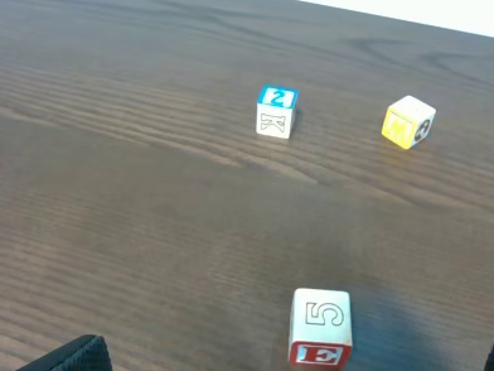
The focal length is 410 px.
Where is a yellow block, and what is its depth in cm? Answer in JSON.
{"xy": [398, 130], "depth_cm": 35.1}
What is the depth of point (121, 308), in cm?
23.3
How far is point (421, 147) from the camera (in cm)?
36.1
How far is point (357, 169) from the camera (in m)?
0.333
